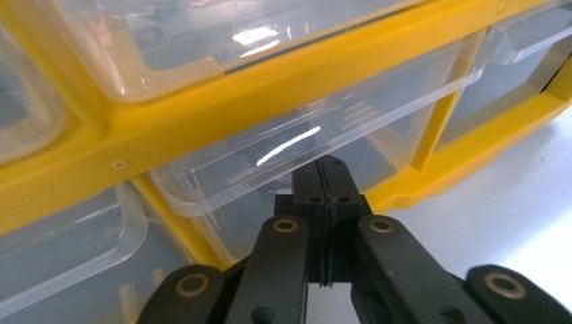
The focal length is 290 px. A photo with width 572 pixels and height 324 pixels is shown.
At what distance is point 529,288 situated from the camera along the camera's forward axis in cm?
5.4

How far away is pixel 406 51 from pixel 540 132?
186mm

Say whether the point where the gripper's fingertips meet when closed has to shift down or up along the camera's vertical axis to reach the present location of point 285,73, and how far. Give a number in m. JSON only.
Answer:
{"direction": "up", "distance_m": 0.029}

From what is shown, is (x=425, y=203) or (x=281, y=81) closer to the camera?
(x=281, y=81)

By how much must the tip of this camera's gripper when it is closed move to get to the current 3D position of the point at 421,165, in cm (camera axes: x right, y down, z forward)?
(6.4, -0.6, 4.6)

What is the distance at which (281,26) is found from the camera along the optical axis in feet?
0.233

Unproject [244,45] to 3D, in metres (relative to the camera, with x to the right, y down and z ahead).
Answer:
(-0.010, -0.028, 0.069)

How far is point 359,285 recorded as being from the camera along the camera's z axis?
7.3cm

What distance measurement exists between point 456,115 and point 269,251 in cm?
15.1

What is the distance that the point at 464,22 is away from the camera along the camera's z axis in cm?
9.1

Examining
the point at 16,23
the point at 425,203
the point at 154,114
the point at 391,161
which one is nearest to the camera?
the point at 16,23

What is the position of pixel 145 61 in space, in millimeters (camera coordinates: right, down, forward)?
(-29, -21, 60)

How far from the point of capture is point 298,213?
8.0 cm

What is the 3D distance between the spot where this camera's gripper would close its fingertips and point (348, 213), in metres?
0.037

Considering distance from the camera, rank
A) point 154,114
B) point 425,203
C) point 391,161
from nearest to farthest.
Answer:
point 154,114 < point 391,161 < point 425,203

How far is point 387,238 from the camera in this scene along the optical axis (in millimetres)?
67

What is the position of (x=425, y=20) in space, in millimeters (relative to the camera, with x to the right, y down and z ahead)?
(40, -40, 83)

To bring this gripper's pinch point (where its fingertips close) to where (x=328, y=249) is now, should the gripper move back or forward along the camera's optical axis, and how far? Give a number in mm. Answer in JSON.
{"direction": "back", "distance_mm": 34}

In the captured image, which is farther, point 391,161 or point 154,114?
point 391,161

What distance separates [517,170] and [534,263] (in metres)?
0.062

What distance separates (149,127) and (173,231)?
4.0 cm

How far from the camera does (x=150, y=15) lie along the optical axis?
0.184 feet

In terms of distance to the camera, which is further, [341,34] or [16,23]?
[341,34]

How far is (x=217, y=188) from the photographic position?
80 mm

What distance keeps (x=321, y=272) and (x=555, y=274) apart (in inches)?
5.68

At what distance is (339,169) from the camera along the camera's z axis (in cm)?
9.7

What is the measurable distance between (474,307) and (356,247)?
1.07 inches
